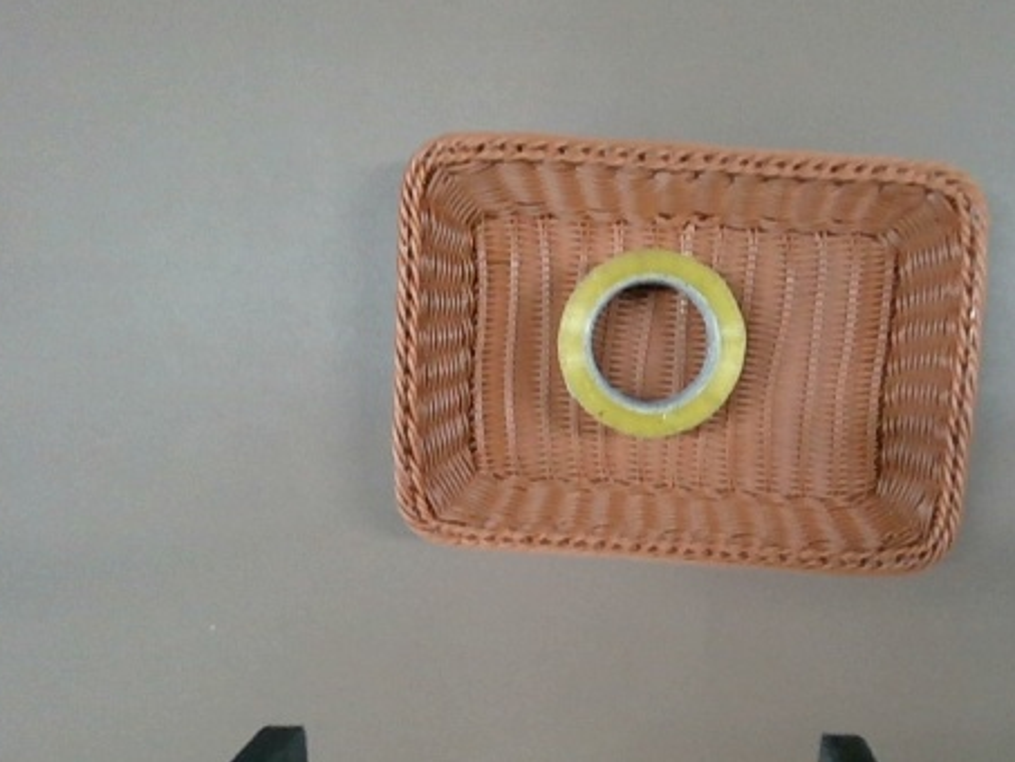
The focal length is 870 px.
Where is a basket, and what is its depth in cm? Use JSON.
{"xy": [827, 467], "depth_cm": 58.5}
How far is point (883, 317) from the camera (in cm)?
57.0
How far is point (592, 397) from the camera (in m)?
0.544
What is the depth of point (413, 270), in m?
0.516
